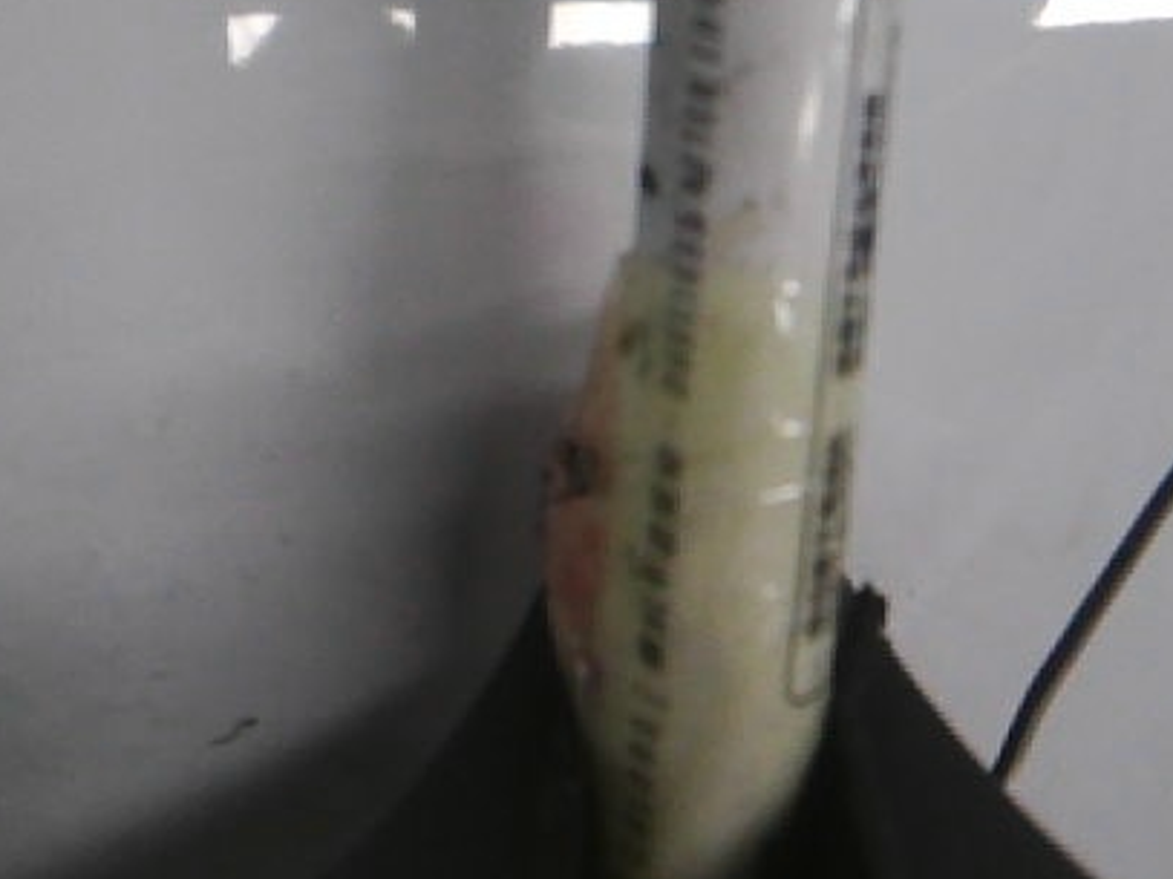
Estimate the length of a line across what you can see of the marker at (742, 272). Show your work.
Actual size: about 1.4 cm
Edges: (624, 260), (871, 286)
Size in the image = sqrt((871 - 624)^2 + (286 - 260)^2) = 248 px
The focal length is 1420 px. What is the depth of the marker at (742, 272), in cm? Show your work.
Distance from the camera = focal length * actual size / size in the image = 1420 * 1.4 / 248 = 8.0 cm
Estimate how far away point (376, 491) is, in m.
0.115
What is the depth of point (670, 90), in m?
0.079
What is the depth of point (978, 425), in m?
0.136
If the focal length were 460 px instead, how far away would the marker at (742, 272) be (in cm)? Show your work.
Distance from the camera = focal length * actual size / size in the image = 460 * 1.4 / 248 = 2.6 cm
